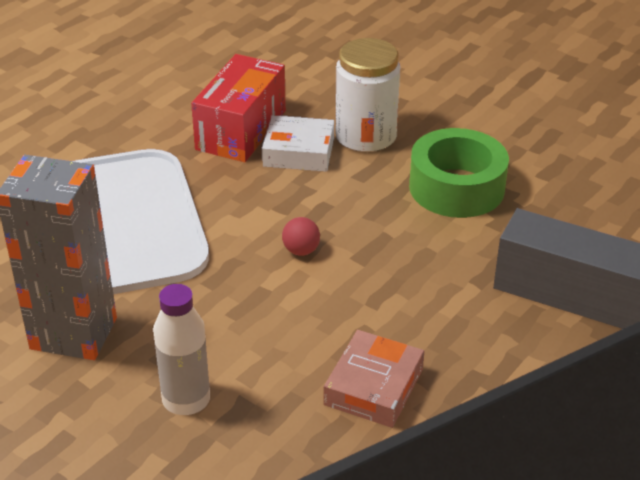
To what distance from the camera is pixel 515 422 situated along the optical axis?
614mm

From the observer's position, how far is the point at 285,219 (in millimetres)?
1358

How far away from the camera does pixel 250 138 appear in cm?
143.8

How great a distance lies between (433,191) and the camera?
1351 millimetres

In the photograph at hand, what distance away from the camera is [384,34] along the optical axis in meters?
1.684

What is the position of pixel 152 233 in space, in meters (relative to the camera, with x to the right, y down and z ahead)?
(-0.191, -0.007, 1.333)

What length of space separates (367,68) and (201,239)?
11.21 inches

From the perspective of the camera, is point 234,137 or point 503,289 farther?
point 234,137

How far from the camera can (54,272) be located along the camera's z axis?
3.653ft

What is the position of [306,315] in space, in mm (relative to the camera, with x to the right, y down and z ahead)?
(-14, 80, 1235)

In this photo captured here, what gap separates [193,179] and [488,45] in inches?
19.88

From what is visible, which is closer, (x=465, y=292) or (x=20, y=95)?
(x=465, y=292)

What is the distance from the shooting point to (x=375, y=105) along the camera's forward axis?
141.1cm

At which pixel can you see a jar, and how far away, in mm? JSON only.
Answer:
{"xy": [367, 94], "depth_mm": 1400}

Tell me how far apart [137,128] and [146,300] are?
12.86 inches

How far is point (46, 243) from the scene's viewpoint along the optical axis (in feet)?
3.580

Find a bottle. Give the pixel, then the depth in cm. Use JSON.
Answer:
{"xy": [181, 352], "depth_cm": 107.3}

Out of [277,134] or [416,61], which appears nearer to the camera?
[277,134]

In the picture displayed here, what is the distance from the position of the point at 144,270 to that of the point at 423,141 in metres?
0.368
